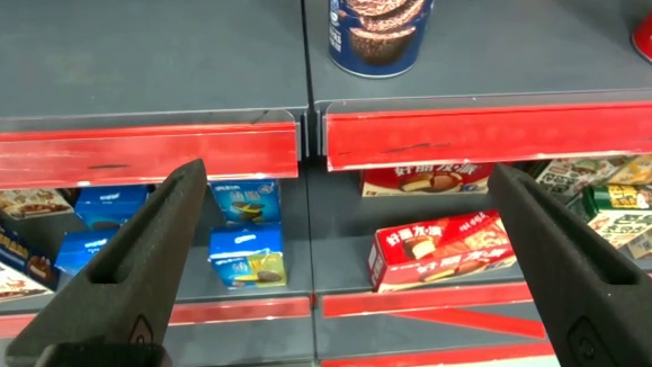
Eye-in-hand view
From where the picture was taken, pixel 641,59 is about 0.26 meters away.
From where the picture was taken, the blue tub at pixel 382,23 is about 0.22 meters away.
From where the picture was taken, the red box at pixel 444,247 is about 0.48 meters away.
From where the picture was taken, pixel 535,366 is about 0.87 meters away.
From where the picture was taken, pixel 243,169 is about 0.25 meters away.
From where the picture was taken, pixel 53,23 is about 0.29 meters away.
